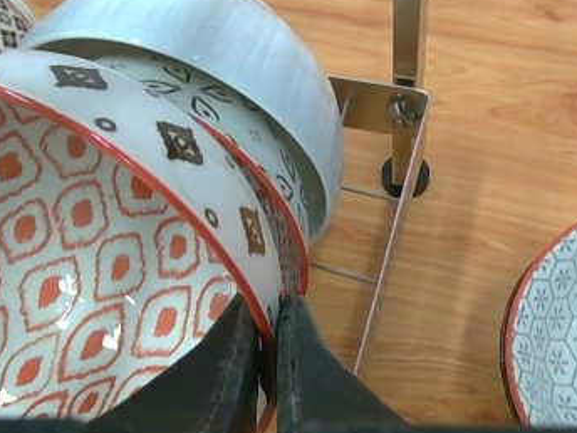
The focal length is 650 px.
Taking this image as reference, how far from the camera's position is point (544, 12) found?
0.375 meters

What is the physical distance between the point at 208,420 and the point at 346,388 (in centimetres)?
2.1

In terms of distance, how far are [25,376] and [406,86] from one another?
17.2cm

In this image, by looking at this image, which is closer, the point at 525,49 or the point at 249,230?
the point at 249,230

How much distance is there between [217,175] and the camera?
0.129 meters

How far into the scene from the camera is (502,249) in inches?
11.75

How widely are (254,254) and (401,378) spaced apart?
166 mm

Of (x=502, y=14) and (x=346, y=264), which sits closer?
(x=346, y=264)

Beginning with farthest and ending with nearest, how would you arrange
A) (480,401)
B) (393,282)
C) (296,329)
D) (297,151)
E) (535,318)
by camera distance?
(393,282), (480,401), (535,318), (297,151), (296,329)

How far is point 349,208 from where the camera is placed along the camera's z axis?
12.57 inches

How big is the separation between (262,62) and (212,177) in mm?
70

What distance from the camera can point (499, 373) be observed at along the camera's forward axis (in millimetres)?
269

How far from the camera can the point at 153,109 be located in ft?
0.420

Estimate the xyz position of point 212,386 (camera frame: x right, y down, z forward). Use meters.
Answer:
(-0.011, 0.024, 0.091)

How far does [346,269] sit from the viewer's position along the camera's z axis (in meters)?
0.302

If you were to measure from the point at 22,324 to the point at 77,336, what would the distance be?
16 mm

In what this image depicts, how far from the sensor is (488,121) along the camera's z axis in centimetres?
33.8

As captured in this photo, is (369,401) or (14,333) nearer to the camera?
(369,401)

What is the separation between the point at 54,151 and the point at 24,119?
0.037 ft

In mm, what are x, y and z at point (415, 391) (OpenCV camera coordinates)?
(53, 73, 269)

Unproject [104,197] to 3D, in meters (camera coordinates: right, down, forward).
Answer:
(-0.049, -0.005, 0.174)

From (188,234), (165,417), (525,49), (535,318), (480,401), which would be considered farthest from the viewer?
(525,49)

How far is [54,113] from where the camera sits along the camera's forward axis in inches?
4.40
